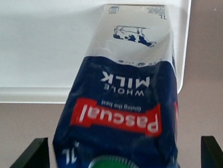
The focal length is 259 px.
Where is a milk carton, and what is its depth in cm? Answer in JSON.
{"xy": [127, 106], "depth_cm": 15.6}
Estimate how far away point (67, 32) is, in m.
0.32
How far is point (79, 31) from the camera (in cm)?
31.5
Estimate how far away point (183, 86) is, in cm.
36.5
